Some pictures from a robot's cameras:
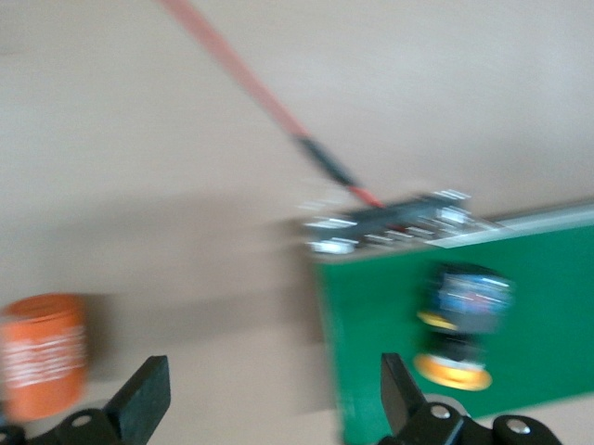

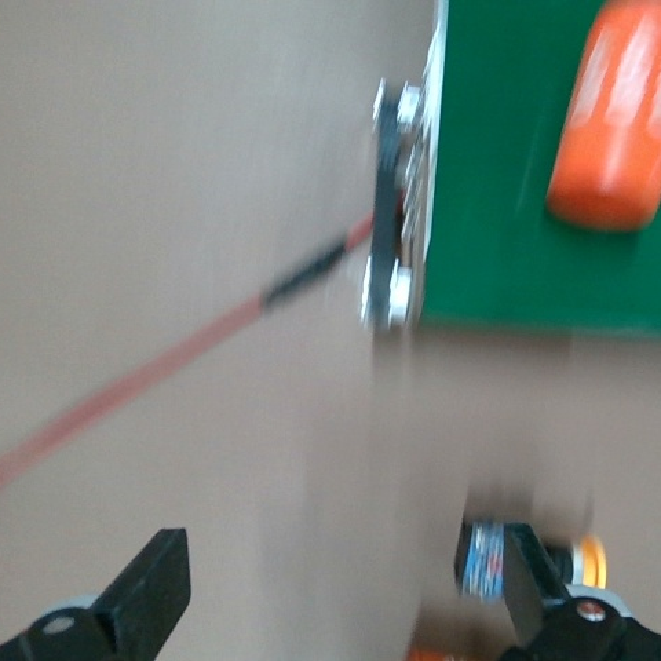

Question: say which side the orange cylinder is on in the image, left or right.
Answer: right

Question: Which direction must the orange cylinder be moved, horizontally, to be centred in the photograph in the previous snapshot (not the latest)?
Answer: right

